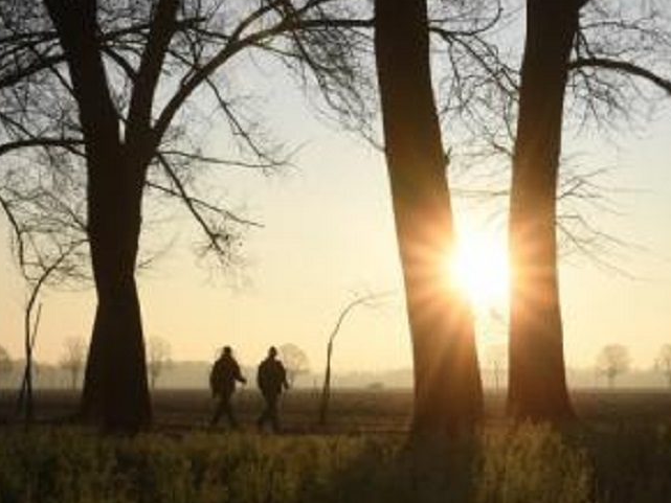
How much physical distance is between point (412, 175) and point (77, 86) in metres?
6.30

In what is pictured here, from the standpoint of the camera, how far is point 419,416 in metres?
11.2

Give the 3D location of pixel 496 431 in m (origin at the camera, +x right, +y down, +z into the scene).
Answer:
(1.38, 1.54, 10.96)

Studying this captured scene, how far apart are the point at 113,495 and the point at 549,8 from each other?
11182mm

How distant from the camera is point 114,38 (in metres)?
22.3

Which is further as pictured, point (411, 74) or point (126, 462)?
point (411, 74)

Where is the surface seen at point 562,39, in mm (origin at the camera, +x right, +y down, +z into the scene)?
(2889, -2704, 16214)

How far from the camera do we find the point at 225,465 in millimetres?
8712

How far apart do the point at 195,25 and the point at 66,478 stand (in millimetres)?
14141

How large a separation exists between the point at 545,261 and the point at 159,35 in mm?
7414

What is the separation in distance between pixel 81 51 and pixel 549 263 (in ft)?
20.6

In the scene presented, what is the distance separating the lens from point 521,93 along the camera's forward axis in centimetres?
1639

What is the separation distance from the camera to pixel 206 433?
1394 centimetres

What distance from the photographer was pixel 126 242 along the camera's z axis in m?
16.1

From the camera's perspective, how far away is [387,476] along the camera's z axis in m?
7.37

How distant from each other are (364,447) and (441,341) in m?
1.89

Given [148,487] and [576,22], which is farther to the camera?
[576,22]

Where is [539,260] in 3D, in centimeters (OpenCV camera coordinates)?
(250, 12, 1566)

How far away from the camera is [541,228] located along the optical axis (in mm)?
15828

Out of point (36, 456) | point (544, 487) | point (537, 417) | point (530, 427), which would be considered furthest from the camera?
point (537, 417)

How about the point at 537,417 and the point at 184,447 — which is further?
the point at 537,417

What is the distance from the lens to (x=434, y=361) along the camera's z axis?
11212 mm

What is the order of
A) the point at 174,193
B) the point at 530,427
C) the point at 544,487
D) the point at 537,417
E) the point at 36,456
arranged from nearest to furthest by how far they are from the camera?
the point at 544,487, the point at 36,456, the point at 530,427, the point at 537,417, the point at 174,193
